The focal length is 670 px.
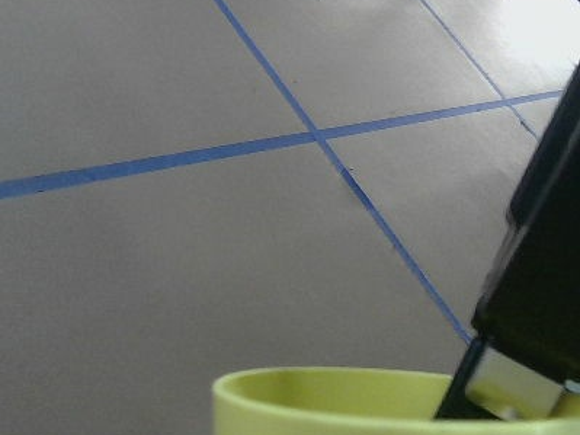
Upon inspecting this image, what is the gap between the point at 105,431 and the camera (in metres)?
0.313

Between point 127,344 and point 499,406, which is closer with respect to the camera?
point 499,406

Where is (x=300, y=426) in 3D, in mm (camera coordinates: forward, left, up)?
(103, -2, -32)

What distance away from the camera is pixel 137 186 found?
412 millimetres

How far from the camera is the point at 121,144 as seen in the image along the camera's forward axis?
0.425 m

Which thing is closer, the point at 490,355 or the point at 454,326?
the point at 490,355

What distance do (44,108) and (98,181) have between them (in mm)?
56

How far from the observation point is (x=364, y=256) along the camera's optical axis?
1.620 feet

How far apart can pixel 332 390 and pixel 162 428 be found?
18.5 centimetres

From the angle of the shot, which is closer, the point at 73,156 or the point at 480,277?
the point at 73,156

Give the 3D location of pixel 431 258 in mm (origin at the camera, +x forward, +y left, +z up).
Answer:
(541, -114, -33)

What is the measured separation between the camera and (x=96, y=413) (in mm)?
316

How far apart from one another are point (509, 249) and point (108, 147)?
1.112ft

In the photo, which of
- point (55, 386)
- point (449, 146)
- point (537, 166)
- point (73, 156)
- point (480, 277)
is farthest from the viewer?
point (449, 146)

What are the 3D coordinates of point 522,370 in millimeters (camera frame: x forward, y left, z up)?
(123, -43, -28)

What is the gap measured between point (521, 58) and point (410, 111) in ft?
1.332

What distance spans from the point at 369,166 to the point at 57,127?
263 millimetres

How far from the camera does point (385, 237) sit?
0.523 meters

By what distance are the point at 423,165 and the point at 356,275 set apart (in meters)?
0.195

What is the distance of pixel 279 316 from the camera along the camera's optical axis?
16.24 inches

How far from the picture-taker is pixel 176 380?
1.144 ft

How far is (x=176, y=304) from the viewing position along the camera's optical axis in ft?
1.234

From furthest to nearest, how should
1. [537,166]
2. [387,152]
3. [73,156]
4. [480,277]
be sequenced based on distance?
[387,152] → [480,277] → [73,156] → [537,166]
